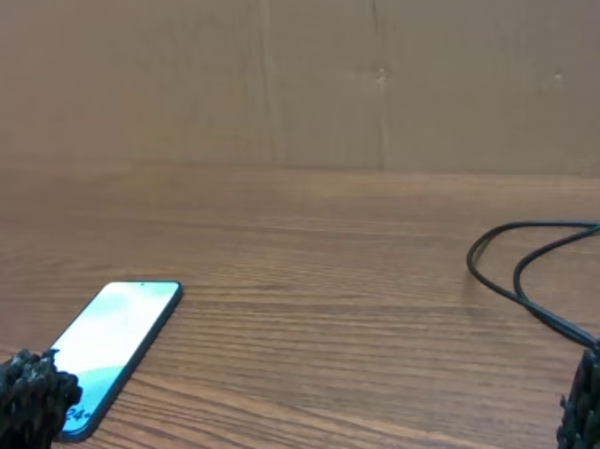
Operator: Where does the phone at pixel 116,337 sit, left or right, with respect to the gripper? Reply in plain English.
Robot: The side of the gripper that the phone at pixel 116,337 is on is the left.
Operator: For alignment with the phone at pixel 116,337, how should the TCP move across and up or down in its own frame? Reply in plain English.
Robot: To line the gripper up with the phone at pixel 116,337 in its own frame, it should move 15.8 centimeters to the left and 19.7 centimeters down.
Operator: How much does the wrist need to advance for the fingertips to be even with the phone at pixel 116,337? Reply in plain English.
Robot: Moving straight along its axis, the tool tip reaches the level of the phone at pixel 116,337 after 24.4 centimeters.
